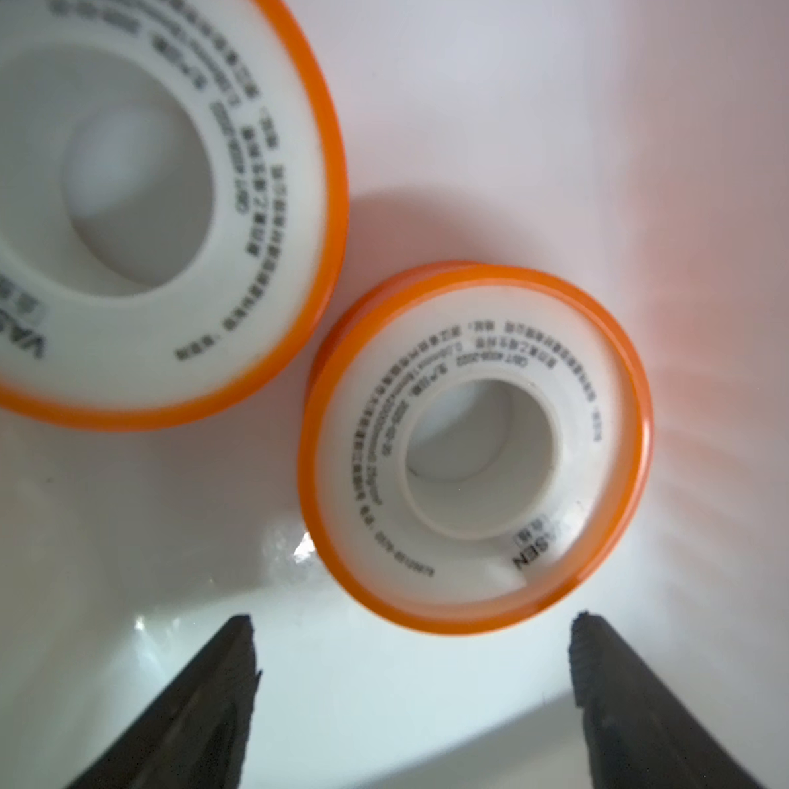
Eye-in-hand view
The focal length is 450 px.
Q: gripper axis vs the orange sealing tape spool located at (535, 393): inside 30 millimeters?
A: no
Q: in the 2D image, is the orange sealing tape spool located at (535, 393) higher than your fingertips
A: Yes.
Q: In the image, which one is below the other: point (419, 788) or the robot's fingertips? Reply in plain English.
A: In the image, point (419, 788) is below the robot's fingertips.
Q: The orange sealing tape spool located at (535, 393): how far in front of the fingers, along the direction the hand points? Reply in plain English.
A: 10 millimeters ahead.
